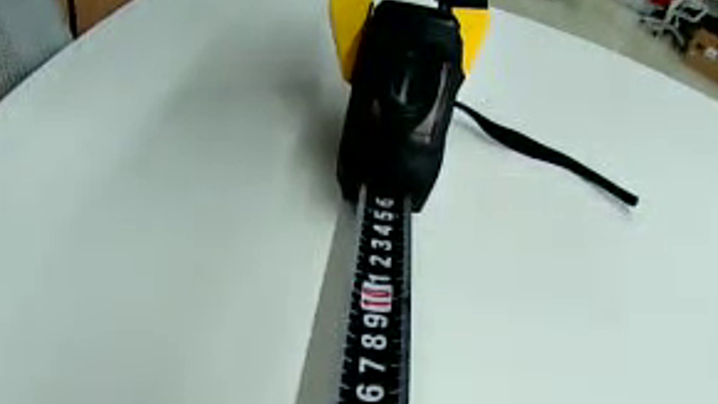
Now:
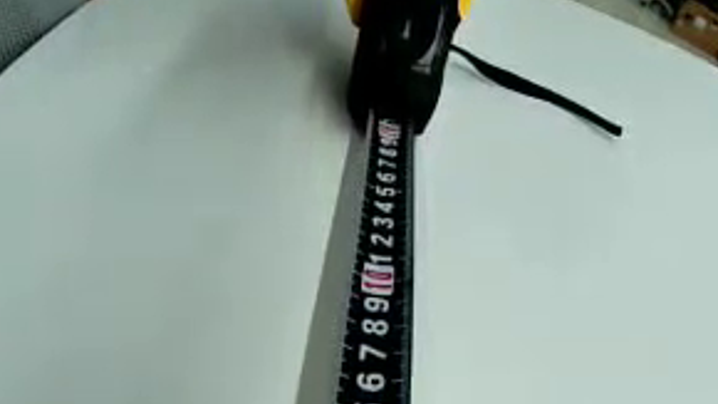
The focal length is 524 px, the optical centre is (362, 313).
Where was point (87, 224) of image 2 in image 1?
[50, 308]
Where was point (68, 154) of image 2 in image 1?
[36, 222]
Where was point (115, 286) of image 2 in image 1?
[74, 383]
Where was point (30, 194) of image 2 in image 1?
out of view
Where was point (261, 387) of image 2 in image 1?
out of view
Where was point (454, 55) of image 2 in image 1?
[458, 114]
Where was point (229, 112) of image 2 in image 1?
[207, 177]
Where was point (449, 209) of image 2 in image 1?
[440, 295]
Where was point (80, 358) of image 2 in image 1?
out of view
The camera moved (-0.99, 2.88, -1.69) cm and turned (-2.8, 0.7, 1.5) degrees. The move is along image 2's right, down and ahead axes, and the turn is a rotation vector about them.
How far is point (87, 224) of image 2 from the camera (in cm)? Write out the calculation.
Same point in image 1: (50, 308)
Lens distortion: too large to triangulate
Depth by eye: about 19.0 cm
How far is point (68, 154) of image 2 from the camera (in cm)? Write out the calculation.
Same point in image 1: (36, 222)
Lens distortion: too large to triangulate
Depth by eye: about 21.2 cm
